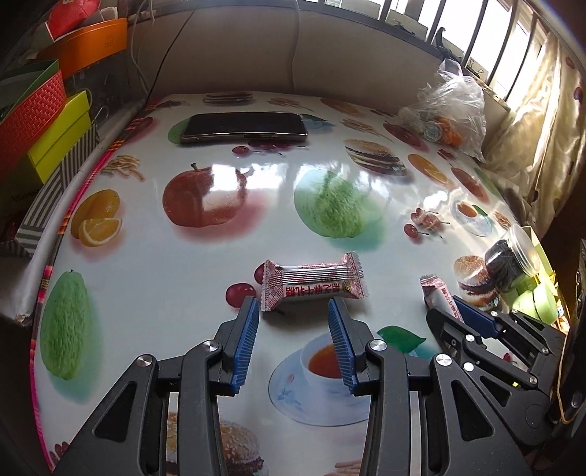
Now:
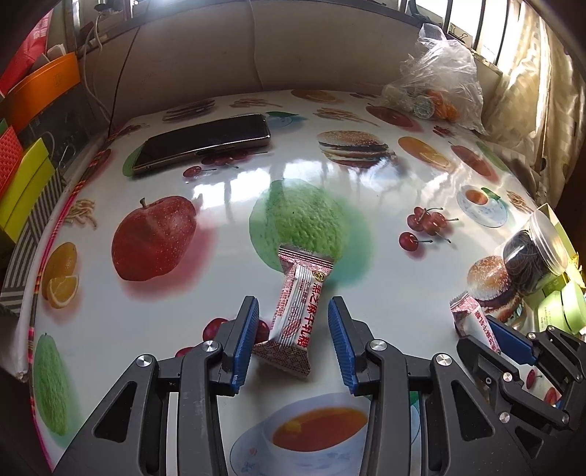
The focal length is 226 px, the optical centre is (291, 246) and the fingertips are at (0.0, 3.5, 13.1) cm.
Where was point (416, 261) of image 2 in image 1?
[415, 245]
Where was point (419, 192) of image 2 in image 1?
[421, 199]
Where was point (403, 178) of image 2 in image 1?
[409, 186]
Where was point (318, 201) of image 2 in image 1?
[346, 190]
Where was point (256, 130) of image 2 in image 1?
[297, 127]
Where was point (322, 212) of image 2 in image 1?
[348, 198]
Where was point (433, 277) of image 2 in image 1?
[427, 259]
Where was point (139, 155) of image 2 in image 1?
[187, 127]
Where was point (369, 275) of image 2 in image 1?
[382, 248]
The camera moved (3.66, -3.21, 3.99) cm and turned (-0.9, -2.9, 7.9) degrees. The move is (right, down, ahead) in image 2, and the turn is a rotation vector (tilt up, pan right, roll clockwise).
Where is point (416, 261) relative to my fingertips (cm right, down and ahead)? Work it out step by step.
In image 1: (415, 245)
Lens distortion: too large to triangulate
Estimated depth ≈ 15.1 cm
Right of the camera ≈ 9.4 cm
Down from the camera ≈ 1.1 cm
Offset = (right, down, depth) - fingertips = (9.4, 1.1, 15.1) - (0.0, 3.5, 13.1) = (9.4, -2.4, 2.0) cm
Between the fingers? no
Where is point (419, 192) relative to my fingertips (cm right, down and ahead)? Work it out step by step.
In image 1: (421, 199)
Lens distortion: too large to triangulate
Estimated depth ≈ 19.5 cm
Right of the camera ≈ 12.9 cm
Down from the camera ≈ -5.4 cm
Offset = (right, down, depth) - fingertips = (12.9, -5.4, 19.5) - (0.0, 3.5, 13.1) = (12.9, -8.9, 6.4) cm
Between the fingers? no
